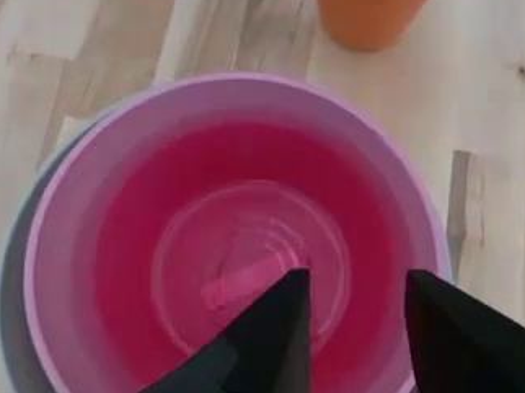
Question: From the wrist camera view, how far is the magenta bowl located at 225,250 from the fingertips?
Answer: 15.4 centimeters

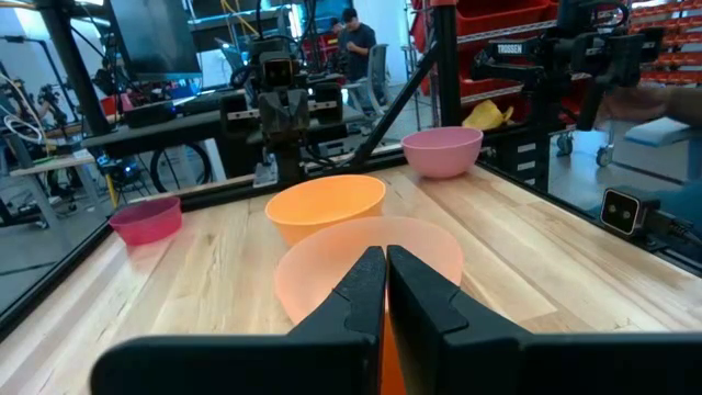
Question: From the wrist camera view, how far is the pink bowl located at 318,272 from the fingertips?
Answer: 28.8 centimeters

